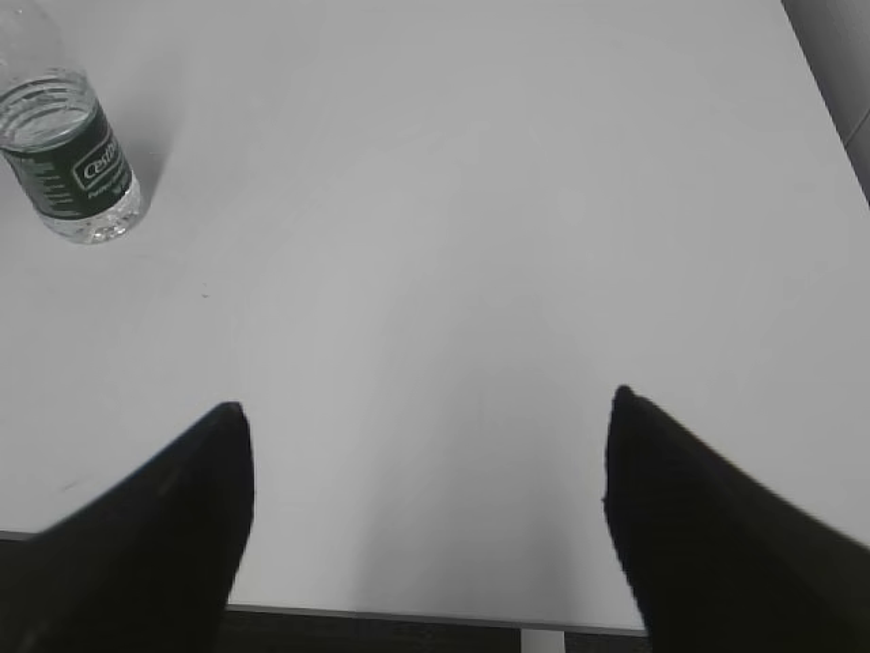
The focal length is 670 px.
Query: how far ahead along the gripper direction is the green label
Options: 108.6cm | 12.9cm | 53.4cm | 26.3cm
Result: 26.3cm
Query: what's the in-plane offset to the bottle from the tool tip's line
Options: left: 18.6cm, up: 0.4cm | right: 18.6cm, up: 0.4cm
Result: left: 18.6cm, up: 0.4cm
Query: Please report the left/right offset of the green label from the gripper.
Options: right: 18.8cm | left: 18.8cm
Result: left: 18.8cm
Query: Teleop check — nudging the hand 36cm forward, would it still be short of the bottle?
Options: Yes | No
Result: No
